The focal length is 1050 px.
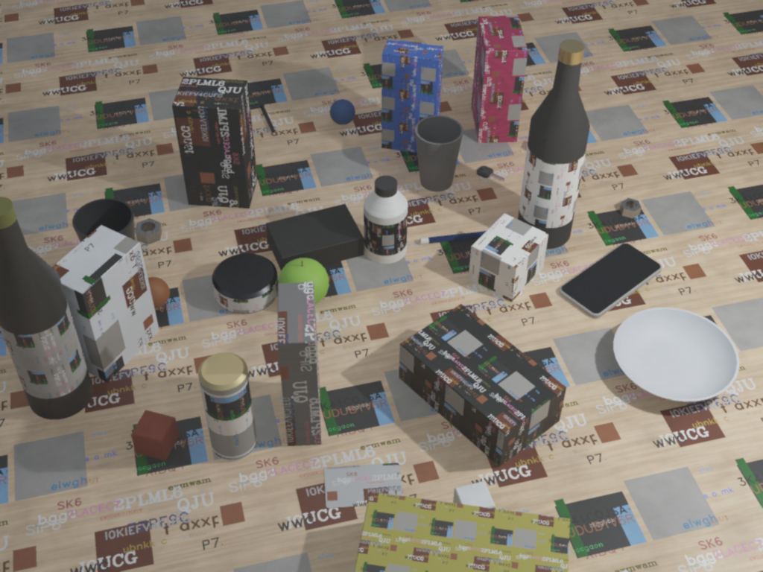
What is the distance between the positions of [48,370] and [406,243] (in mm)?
505

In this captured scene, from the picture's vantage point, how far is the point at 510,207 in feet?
4.965

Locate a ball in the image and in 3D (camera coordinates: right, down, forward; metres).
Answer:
(342, 112), at (-0.060, -0.268, 1.620)

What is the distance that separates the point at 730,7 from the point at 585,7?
0.263 m

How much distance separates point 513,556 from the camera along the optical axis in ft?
3.454

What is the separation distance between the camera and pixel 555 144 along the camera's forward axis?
132.4cm

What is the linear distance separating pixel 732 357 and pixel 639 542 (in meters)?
0.285

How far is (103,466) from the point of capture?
1197 mm

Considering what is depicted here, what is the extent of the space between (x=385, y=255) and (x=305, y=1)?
2.282ft

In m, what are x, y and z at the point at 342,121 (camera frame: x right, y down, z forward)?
(-0.061, -0.255, 1.629)

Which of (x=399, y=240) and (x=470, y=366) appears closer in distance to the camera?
(x=470, y=366)

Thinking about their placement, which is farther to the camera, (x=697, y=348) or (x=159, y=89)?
(x=159, y=89)

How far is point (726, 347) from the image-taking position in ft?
4.256

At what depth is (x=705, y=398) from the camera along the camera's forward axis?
4.047ft

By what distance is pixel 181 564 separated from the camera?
1.110m

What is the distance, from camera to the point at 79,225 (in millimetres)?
1365

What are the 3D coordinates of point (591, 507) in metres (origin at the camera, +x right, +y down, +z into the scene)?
(0.232, 0.245, 1.162)
